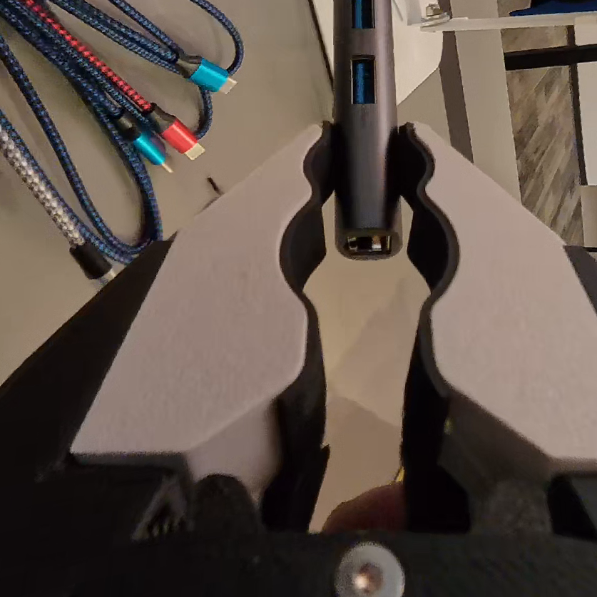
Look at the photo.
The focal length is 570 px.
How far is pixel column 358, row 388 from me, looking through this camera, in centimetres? ~36.5 cm
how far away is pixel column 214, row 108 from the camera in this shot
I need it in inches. ~9.4 in
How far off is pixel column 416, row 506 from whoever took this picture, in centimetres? ~12.1 cm
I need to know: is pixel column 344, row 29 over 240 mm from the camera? No
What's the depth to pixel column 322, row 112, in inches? ~11.9 in
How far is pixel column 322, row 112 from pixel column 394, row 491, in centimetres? ~20.0 cm
